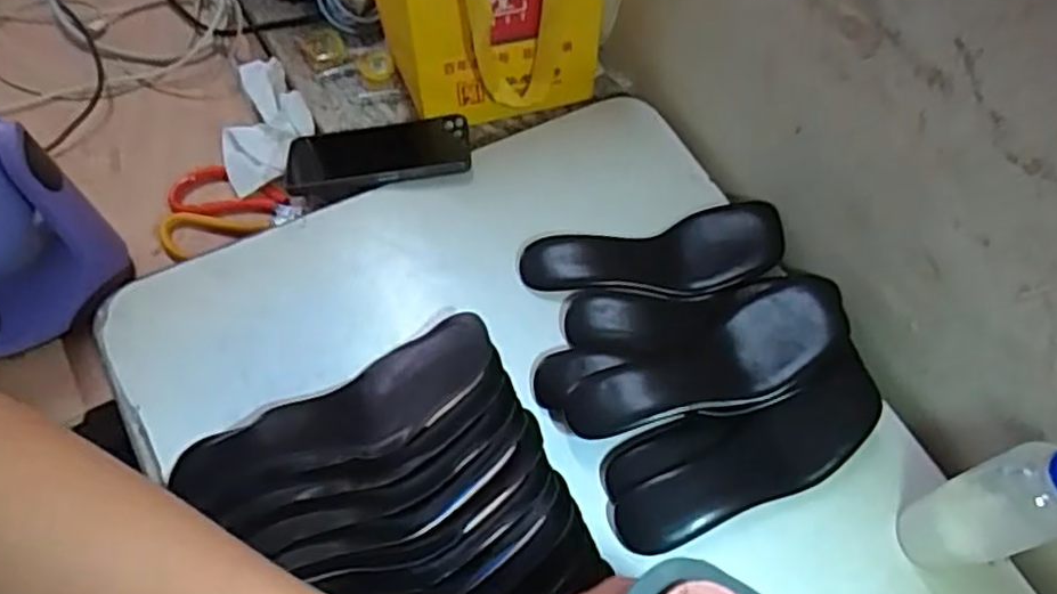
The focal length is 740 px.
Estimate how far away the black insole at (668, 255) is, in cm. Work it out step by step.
Edge pixels: (521, 281), (784, 233)
Actual size ≈ 22.2 cm
Size in the image = √((784 − 521)² + (281 − 233)²) = 267 px
Distance = focal length × actual size / size in the image = 740 × 22.2 / 267 = 61.5 cm
